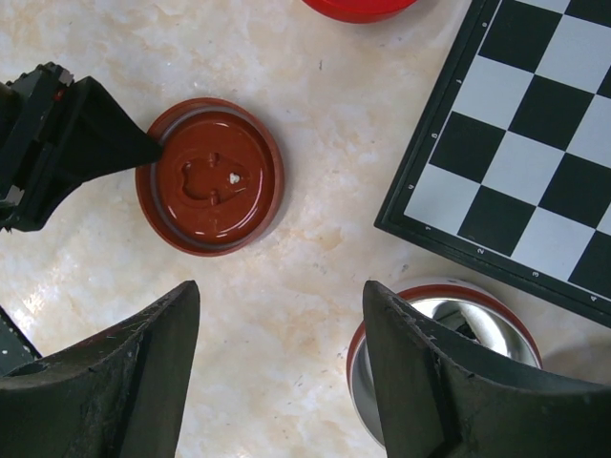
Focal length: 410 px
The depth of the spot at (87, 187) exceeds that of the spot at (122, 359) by 27 cm.
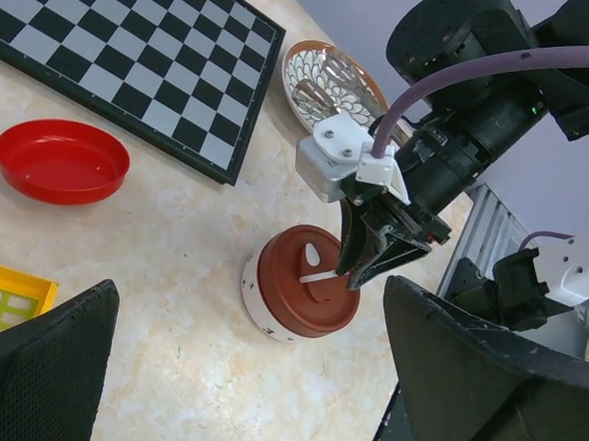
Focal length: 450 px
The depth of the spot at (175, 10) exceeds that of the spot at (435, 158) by 24 cm.
